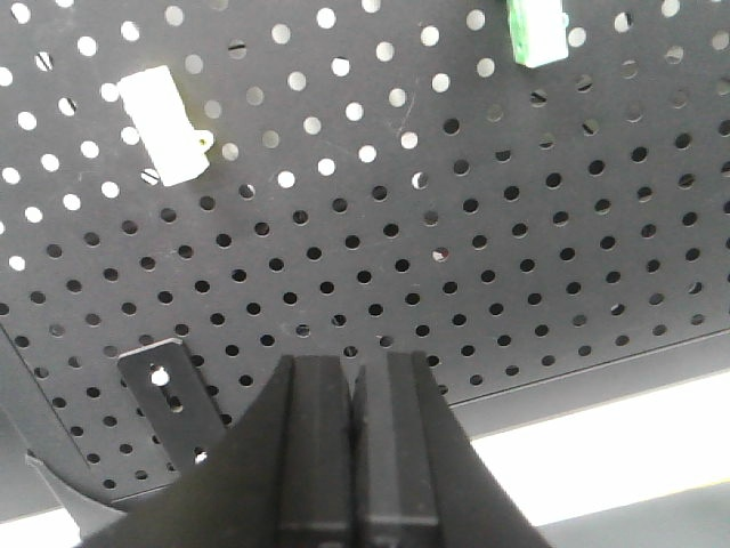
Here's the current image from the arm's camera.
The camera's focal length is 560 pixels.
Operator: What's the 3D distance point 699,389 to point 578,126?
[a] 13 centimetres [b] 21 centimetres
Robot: [a] 13 centimetres
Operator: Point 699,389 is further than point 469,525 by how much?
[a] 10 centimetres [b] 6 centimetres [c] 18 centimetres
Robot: [c] 18 centimetres
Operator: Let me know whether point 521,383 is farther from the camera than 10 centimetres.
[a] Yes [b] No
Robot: [a] Yes
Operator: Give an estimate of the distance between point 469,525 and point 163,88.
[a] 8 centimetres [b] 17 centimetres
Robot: [b] 17 centimetres
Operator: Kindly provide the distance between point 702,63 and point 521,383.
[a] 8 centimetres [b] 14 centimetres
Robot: [b] 14 centimetres
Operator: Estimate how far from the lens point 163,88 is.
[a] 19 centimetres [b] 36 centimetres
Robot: [a] 19 centimetres
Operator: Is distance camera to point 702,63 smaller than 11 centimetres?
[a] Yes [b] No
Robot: [b] No
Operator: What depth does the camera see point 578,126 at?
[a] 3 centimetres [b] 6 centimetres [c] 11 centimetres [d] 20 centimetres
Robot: [d] 20 centimetres
